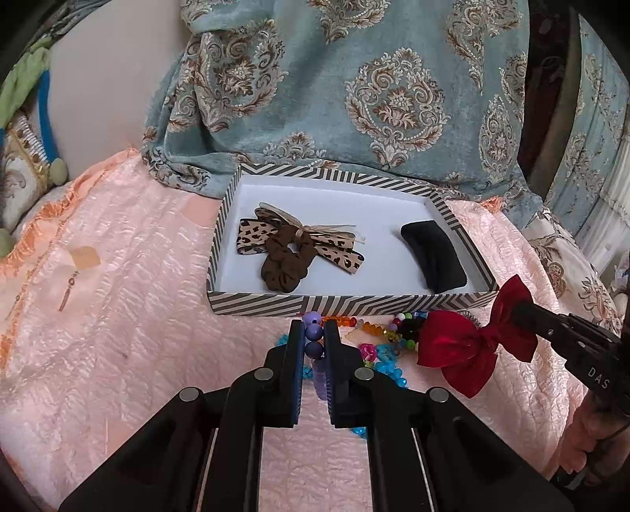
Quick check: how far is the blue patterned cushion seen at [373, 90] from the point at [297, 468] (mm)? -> 522 mm
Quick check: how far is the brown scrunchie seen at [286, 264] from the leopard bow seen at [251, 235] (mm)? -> 58 mm
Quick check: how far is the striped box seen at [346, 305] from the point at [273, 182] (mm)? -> 232 mm
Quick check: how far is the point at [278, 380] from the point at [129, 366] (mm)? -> 154 mm
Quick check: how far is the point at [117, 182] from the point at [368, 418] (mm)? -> 484 mm
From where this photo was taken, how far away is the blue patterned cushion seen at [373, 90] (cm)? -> 34.8 cm
